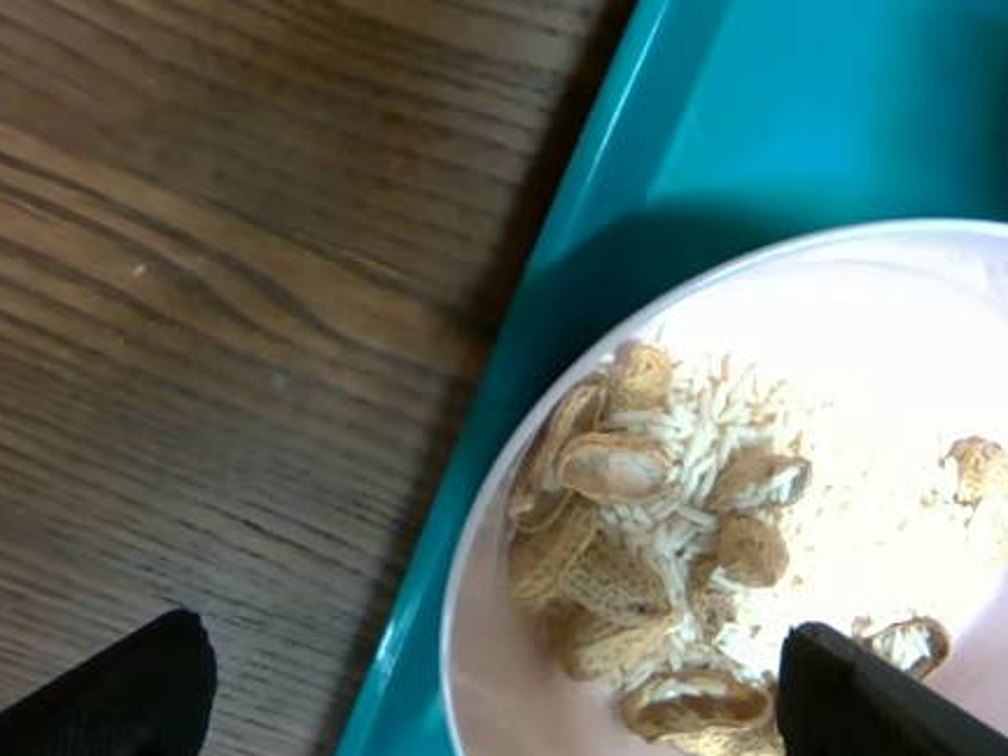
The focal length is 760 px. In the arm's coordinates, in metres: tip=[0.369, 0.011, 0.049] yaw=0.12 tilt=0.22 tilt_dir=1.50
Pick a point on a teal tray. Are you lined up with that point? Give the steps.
Teal tray: pixel (827, 99)
Where the gripper would land: (485, 509)
Error right in the image ≈ 0.059 m
Error up in the image ≈ 0.072 m
Image right, in the arm's axes = (cos(yaw), sin(yaw)) = (cos(0.12), sin(0.12)) = (0.993, 0.120)
Image up, in the arm's axes = (-sin(yaw), cos(yaw)) = (-0.120, 0.993)
Move = error right × image right + error up × image up = 0.059 × (0.993, 0.120) + 0.072 × (-0.120, 0.993) = (0.050, 0.079) m
New position = tip + move = (0.369, 0.011) + (0.050, 0.079) = (0.419, 0.090) m
Length of the move = √(0.050² + 0.079²) = 0.093 m
Lined up (within 0.02 m)? 0.093 ≥ 0.02, so no
